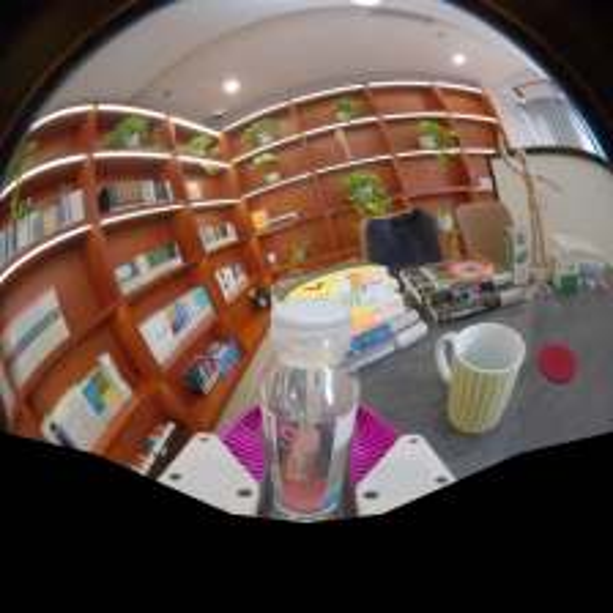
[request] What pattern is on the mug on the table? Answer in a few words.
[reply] Yellow and white vertical stripes
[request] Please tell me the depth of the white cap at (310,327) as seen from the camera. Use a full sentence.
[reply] From the lens, the white cap at (310,327) is about 0.08 m away.
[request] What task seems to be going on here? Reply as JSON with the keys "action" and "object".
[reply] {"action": "picking up or moving", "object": "bottle"}
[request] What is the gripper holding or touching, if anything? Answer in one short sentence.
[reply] The gripper is holding a clear bottle with a white cap.
